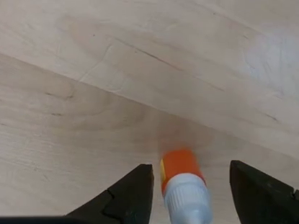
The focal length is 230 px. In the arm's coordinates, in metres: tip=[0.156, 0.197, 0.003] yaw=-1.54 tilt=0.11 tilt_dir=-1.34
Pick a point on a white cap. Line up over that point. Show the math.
White cap: at (180, 187)
Where the gripper would land: (192, 168)
Gap right in the picture ~ -0.009 m
Gap up in the picture ~ 0.002 m
Picture right, in the arm's axes = (cos(yaw), sin(yaw)) = (cos(-1.54), sin(-1.54)) = (0.031, -1.000)
Picture up, in the arm's axes = (-sin(yaw), cos(yaw)) = (1.000, 0.031)
Move = gap right * picture right + gap up * picture up = -0.009 * (0.031, -1.000) + 0.002 * (1.000, 0.031) = (0.002, 0.009) m
Target = tip + move = (0.156, 0.197) + (0.002, 0.009) = (0.158, 0.206) m
Distance to move = sqrt(0.002**2 + 0.009**2) = 0.009 m
Already lined up (within 0.02 m)? 0.009 < 0.02, so yes
